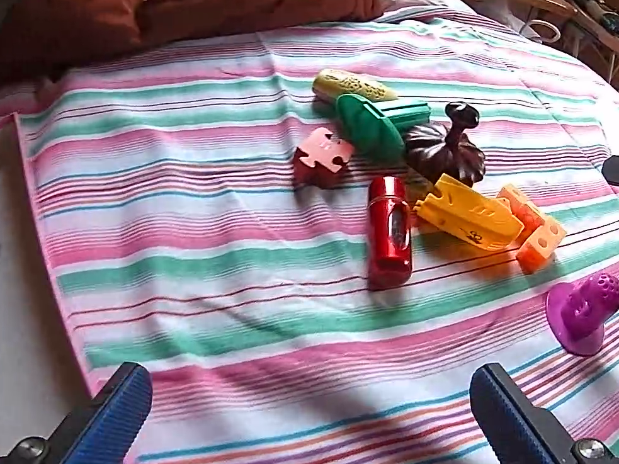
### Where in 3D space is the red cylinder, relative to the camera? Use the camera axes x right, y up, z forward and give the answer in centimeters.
(4.5, 1.1, 21.4)

